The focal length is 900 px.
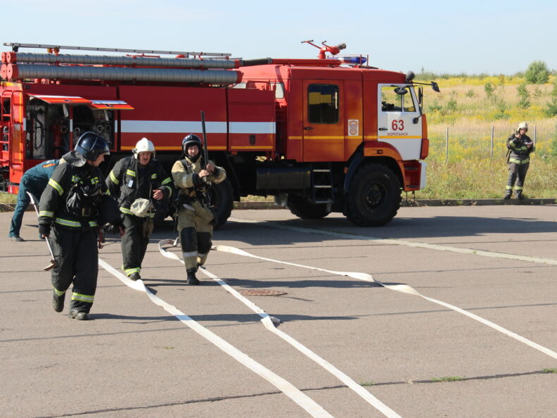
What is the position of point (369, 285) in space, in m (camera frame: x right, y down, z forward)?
(1.03, 0.86, 10.15)

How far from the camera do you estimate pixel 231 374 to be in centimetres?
625

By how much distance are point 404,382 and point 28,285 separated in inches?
200

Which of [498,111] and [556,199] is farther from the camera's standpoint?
[498,111]

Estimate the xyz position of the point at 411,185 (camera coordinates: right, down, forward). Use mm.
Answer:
(2515, -447, 17079)

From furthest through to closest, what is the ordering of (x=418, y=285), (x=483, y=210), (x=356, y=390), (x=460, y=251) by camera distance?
1. (x=483, y=210)
2. (x=460, y=251)
3. (x=418, y=285)
4. (x=356, y=390)

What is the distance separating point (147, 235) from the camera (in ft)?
32.4

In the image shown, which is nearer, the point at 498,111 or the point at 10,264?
the point at 10,264

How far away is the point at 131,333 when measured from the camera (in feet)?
24.6

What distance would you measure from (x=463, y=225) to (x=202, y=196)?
8.02m

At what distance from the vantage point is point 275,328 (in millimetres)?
7775

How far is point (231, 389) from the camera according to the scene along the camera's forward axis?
588cm

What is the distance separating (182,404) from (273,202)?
14669 mm

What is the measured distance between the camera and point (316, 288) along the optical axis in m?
9.89

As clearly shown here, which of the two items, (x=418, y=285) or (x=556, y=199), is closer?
(x=418, y=285)

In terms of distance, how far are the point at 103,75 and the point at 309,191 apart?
427cm

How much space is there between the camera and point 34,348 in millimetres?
6891

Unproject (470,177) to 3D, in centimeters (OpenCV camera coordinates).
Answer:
(536, -87, 2513)

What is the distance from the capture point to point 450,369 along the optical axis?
6.51 m

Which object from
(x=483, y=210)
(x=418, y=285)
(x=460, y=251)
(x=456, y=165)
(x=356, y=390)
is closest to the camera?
(x=356, y=390)

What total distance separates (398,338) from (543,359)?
1217 mm

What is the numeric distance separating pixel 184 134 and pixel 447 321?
748cm

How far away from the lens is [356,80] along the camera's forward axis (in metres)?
16.2
